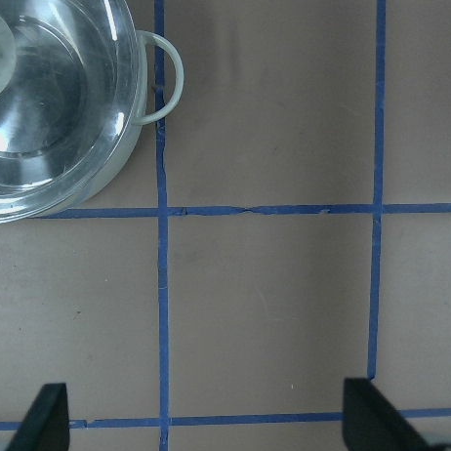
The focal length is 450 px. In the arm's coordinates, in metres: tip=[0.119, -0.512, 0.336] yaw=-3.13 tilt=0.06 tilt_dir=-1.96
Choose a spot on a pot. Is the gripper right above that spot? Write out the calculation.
Pot: at (99, 178)
Where the gripper would land: (173, 268)
Gap right in the picture ≈ -0.066 m
Gap up in the picture ≈ 0.093 m
Picture right, in the arm's axes = (cos(yaw), sin(yaw)) = (cos(-3.13), sin(-3.13)) = (-1.000, -0.012)
Picture up, in the arm's axes = (-sin(yaw), cos(yaw)) = (0.012, -1.000)
Move = gap right × picture right + gap up × picture up = -0.066 × (-1.000, -0.012) + 0.093 × (0.012, -1.000) = (0.067, -0.092) m
Goal = tip + move = (0.119, -0.512) + (0.067, -0.092) = (0.186, -0.604) m
Distance to move = √(0.067² + (-0.092)²) = 0.114 m
Lined up (within 0.02 m)? 0.114 ≥ 0.02, so no
